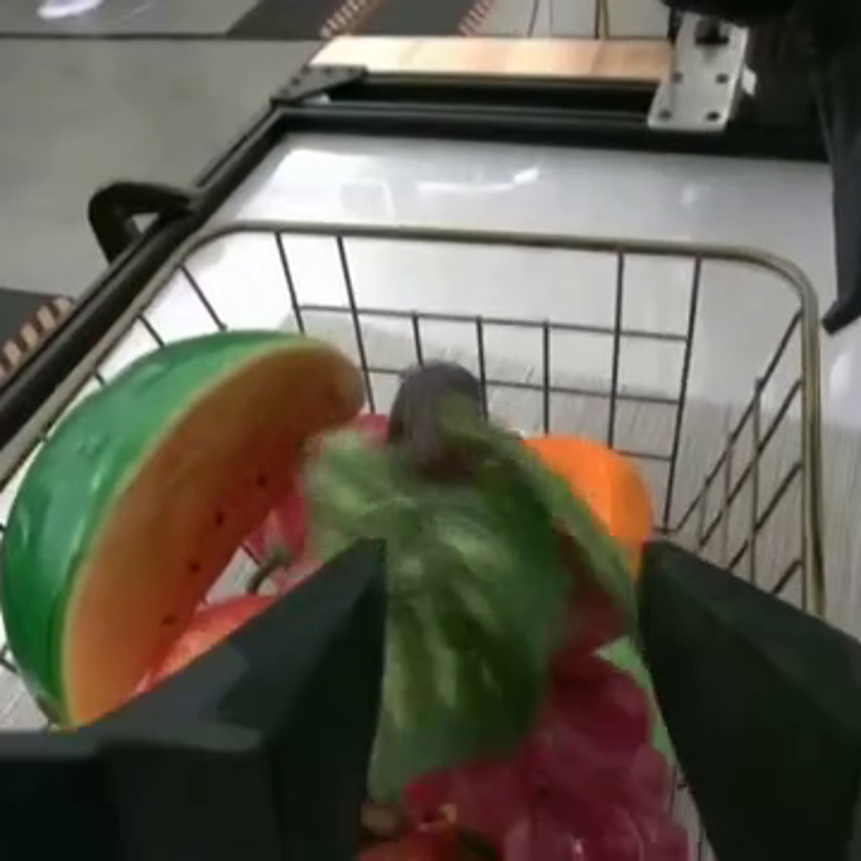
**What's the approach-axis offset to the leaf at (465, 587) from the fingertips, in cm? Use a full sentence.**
Measured along the approach axis, the fingertips are short of the leaf at (465, 587) by 1.2cm.

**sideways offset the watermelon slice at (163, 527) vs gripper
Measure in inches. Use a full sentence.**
To line the gripper up with the watermelon slice at (163, 527), it needs to move 3.4in left.

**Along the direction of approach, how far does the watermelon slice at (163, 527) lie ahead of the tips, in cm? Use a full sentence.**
Ignoring sideways offset, the watermelon slice at (163, 527) is ahead of the fingertips along the tool axis by 9.4cm.

